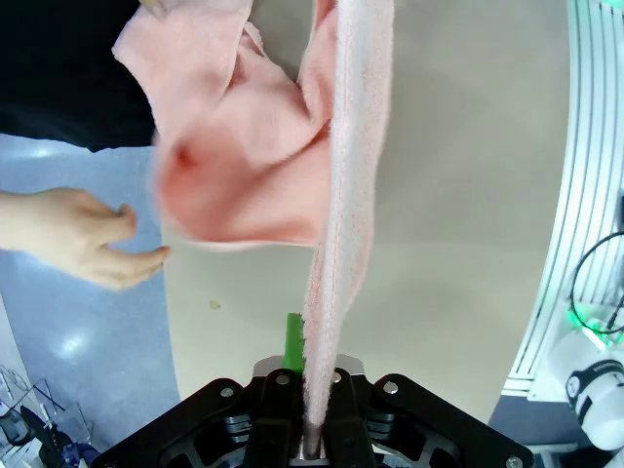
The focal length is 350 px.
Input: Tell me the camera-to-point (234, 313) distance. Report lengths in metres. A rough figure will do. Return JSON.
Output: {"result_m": 0.57}
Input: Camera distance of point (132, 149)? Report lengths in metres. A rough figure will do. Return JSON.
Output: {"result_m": 1.53}
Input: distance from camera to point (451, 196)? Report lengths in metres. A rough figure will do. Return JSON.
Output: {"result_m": 0.44}
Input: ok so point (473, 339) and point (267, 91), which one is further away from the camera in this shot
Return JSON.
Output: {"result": "point (473, 339)"}
